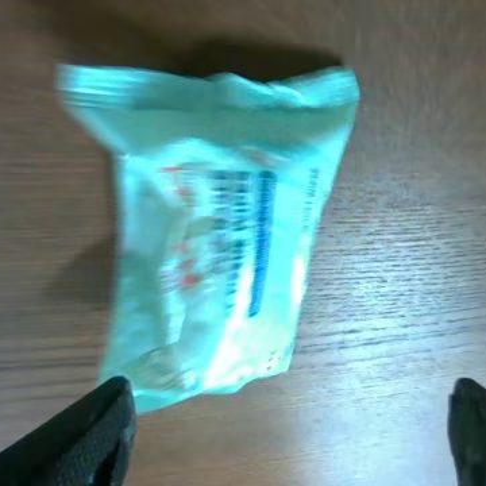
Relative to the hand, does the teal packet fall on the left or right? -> left
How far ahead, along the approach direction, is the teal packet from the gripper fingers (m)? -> 0.05
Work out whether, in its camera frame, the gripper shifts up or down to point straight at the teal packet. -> up
